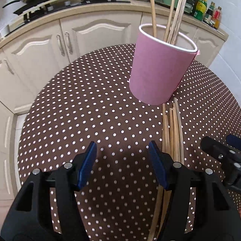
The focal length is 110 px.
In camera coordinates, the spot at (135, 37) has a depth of 0.50 m.
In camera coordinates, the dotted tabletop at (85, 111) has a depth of 0.17 m.
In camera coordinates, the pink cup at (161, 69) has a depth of 0.12 m.
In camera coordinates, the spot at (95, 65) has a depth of 0.21 m.
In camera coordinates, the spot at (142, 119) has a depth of 0.17 m.
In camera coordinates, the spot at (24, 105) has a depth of 0.74 m.
